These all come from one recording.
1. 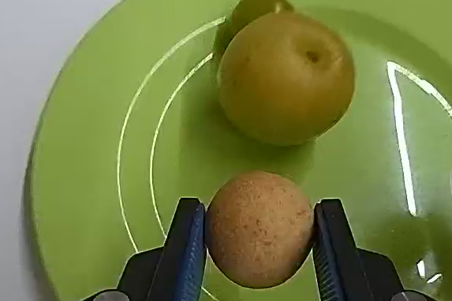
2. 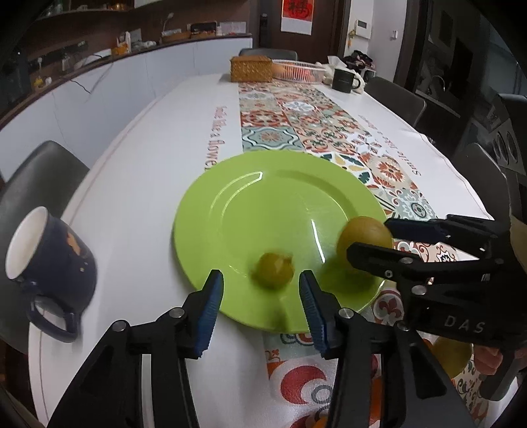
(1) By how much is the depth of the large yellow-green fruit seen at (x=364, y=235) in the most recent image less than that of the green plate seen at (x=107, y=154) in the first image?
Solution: 0.036 m
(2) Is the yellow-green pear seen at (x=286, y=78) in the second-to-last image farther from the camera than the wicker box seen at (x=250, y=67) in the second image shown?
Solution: no
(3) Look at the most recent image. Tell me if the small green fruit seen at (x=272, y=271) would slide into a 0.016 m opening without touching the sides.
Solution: no
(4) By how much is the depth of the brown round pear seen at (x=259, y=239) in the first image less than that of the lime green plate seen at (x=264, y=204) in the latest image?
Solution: 0.110 m
